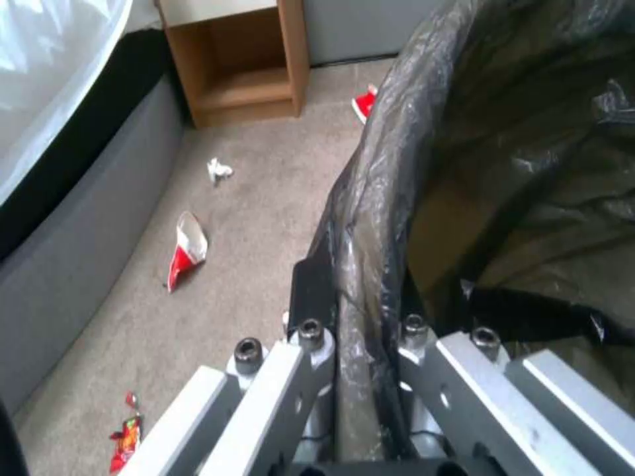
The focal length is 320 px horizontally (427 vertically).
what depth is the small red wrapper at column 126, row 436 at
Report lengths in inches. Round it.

22 inches.

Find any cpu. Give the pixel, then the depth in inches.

Not in view.

